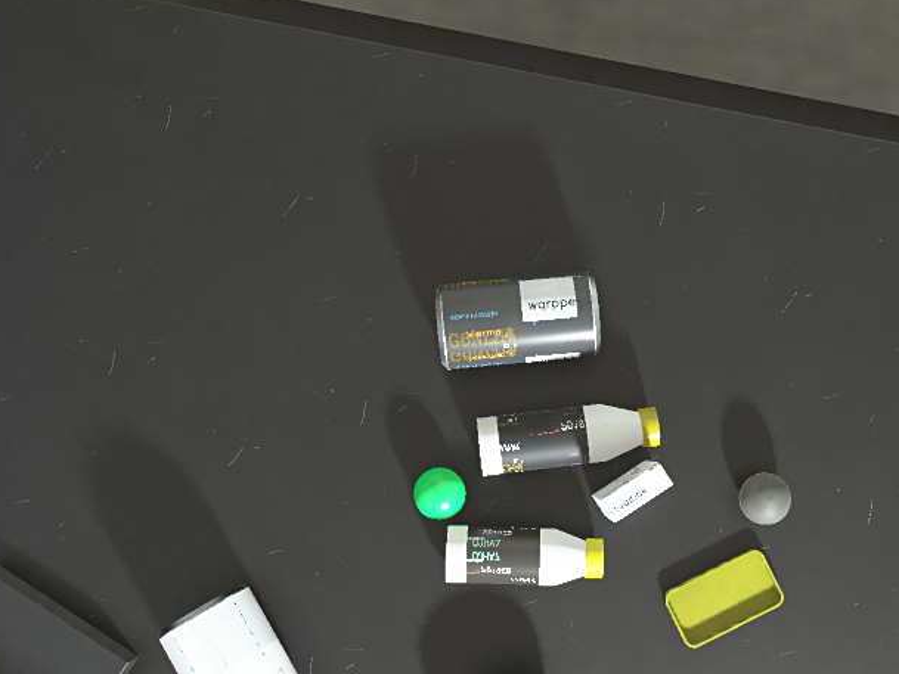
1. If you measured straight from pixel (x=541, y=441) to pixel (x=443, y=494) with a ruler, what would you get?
around 8.4 cm
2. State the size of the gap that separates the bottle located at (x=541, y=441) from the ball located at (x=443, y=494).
around 1.7 cm
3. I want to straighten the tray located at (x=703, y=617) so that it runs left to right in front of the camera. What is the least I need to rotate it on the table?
around 26 degrees
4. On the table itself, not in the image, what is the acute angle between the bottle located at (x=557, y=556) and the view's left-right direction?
around 2 degrees
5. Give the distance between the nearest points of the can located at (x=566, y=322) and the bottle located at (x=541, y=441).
around 3.8 cm
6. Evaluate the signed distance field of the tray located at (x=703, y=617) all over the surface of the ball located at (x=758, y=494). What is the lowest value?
around 2.2 cm
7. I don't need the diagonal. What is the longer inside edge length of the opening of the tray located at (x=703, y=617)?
around 8.2 cm
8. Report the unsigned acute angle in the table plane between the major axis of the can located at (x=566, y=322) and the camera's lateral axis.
around 5 degrees
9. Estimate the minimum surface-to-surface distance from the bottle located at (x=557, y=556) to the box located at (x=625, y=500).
around 1.7 cm
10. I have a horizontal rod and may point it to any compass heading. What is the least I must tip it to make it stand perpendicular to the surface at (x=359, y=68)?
around 90 degrees
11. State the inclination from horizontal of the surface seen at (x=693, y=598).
around 0 degrees
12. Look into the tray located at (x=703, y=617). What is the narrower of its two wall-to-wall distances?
around 4.4 cm
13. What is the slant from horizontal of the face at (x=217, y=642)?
around 12 degrees
